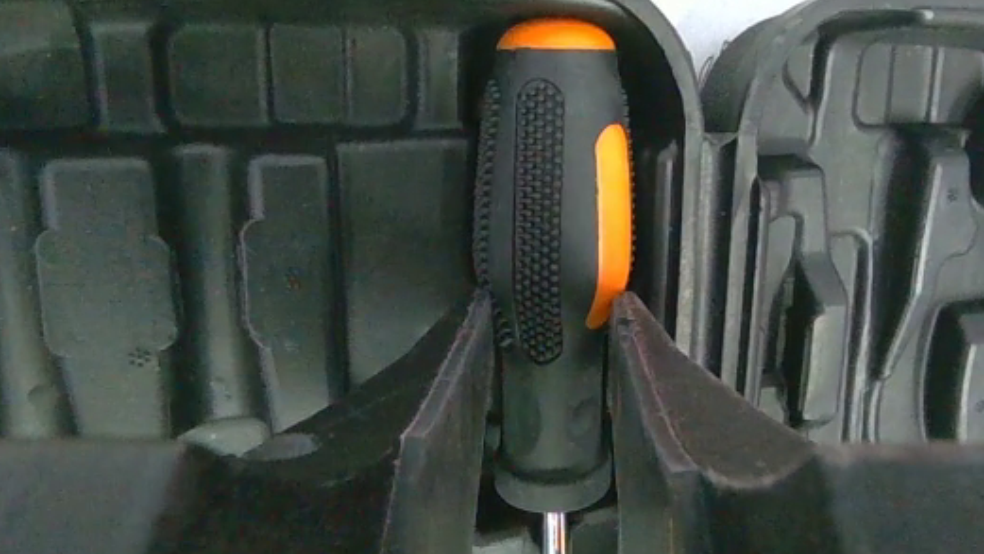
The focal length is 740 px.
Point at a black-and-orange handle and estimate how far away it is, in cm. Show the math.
Pixel: (554, 171)
Opposite edges: (553, 19), (553, 509)
Span in the image = 509 − 19 = 490 px
Real span ≈ 9.7 cm
Distance from the camera = focal length × real span ÷ span in the image = 740 × 9.7 ÷ 490 = 14.6 cm
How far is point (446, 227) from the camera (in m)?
0.144
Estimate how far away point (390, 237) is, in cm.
14.0
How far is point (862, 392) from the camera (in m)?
0.201
